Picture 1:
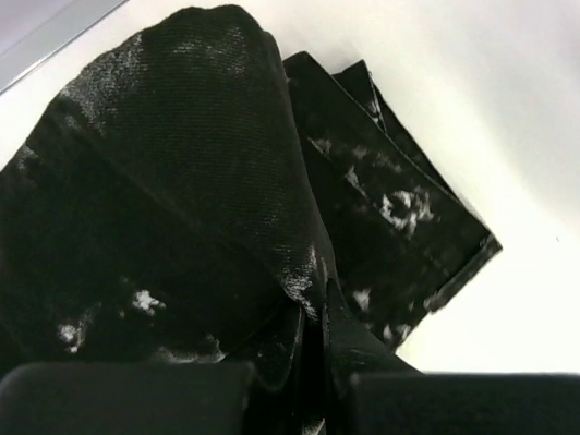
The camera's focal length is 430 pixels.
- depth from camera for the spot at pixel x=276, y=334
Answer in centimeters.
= 9.4
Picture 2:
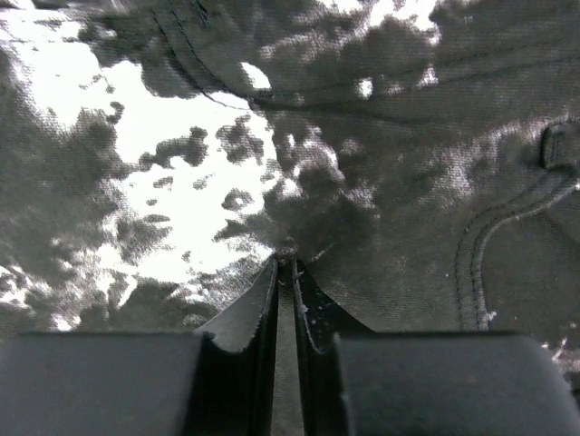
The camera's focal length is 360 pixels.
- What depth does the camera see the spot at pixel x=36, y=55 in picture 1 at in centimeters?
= 31.5
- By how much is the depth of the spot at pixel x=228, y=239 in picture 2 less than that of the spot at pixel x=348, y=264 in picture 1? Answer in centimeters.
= 13.2
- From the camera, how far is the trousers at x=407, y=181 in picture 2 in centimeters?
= 12.7
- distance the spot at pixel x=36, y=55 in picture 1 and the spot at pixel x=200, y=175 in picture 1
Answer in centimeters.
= 26.3
